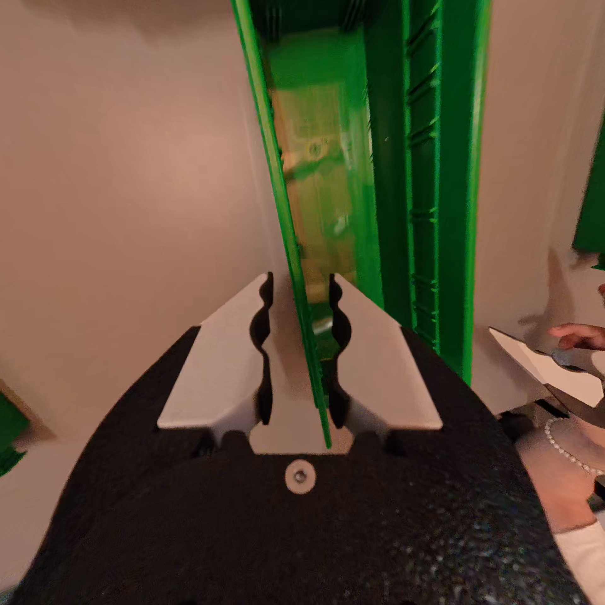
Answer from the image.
### What distance separates the spot at pixel (x=403, y=233) from the camera?
1. 19.2 cm 2. 4.7 cm 3. 9.5 cm 4. 38.9 cm
1. 19.2 cm

### Identify the one closer to the camera: the spot at pixel (x=340, y=457) or the spot at pixel (x=316, y=254).
1. the spot at pixel (x=340, y=457) 2. the spot at pixel (x=316, y=254)
1. the spot at pixel (x=340, y=457)

### Does the gap between the lens and the spot at pixel (x=531, y=200) exceed 47 cm?
1. Yes 2. No
2. No

### quick check: the spot at pixel (x=310, y=102) or the spot at pixel (x=582, y=423) closer to cam?
1. the spot at pixel (x=582, y=423) 2. the spot at pixel (x=310, y=102)
2. the spot at pixel (x=310, y=102)

